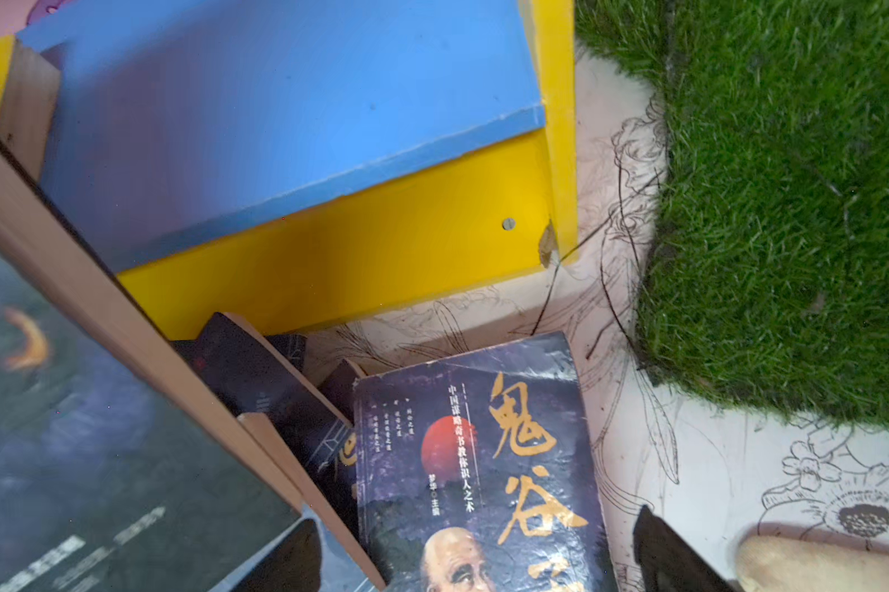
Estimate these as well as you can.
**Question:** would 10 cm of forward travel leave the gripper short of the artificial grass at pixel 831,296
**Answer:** yes

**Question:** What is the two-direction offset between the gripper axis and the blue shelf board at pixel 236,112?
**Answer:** 11.9 cm left / 9.4 cm up

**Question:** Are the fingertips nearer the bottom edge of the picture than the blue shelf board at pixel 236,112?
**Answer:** yes

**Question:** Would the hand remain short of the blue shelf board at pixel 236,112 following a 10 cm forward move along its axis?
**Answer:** yes

